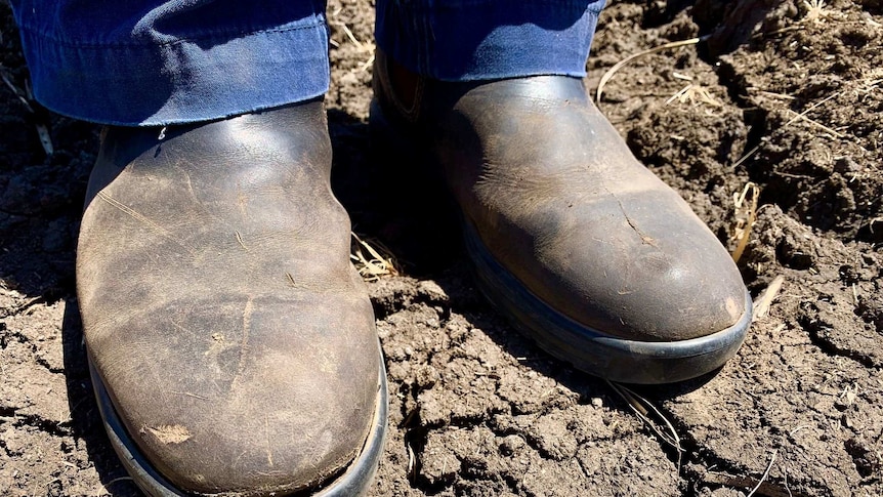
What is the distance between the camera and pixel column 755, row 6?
25.1 inches
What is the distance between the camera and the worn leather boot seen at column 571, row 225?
18.9 inches
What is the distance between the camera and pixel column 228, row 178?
17.8 inches
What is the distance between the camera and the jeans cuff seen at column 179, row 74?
17.1 inches
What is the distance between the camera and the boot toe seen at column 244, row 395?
16.1 inches
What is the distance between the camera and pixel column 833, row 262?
20.8 inches
